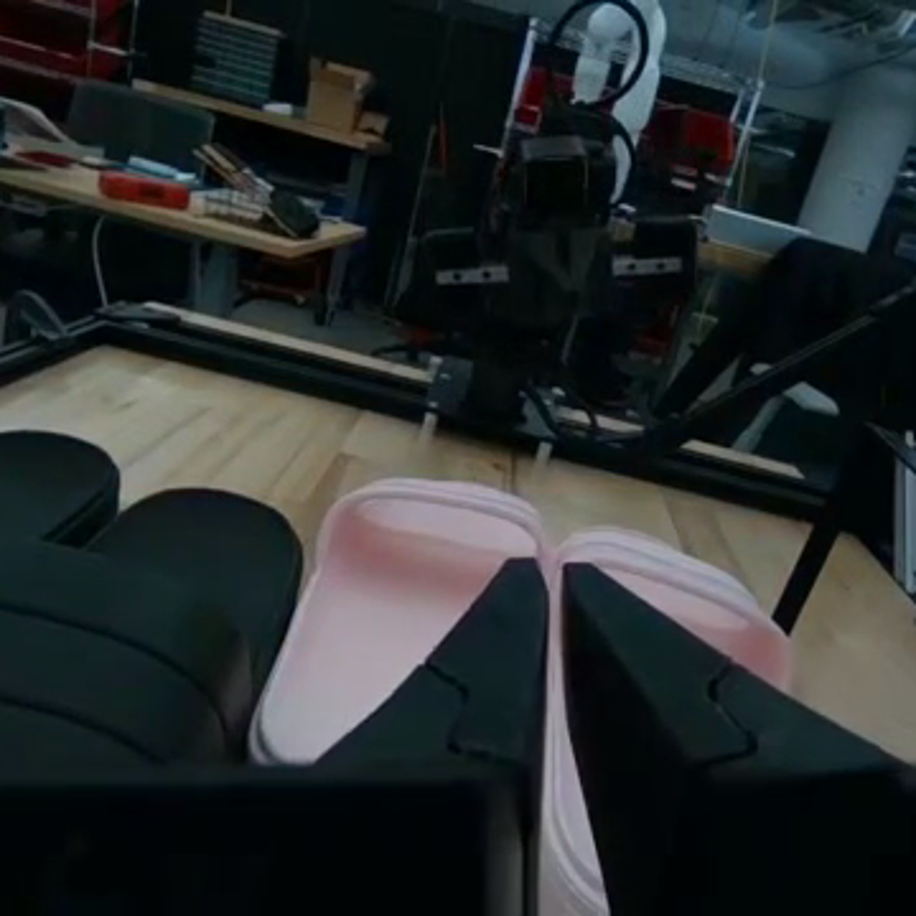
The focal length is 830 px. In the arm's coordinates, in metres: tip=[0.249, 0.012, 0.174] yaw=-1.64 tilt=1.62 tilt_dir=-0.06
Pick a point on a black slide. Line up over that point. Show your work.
Black slide: pixel (24, 484)
Spot straight below the gripper: below the picture
Gap right in the picture ≈ -0.170 m
Gap up in the picture ≈ 0.207 m
Picture right, in the arm's axes = (cos(yaw), sin(yaw)) = (cos(-1.64), sin(-1.64)) = (-0.069, -0.998)
Picture up, in the arm's axes = (-sin(yaw), cos(yaw)) = (0.998, -0.069)
Move = gap right × picture right + gap up × picture up = -0.170 × (-0.069, -0.998) + 0.207 × (0.998, -0.069) = (0.218, 0.155) m
New position = tip + move = (0.249, 0.012) + (0.218, 0.155) = (0.467, 0.167) m
Distance to move = √(0.218² + 0.155²) = 0.267 m
Already lined up (within 0.02 m)? 0.267 ≥ 0.02, so no
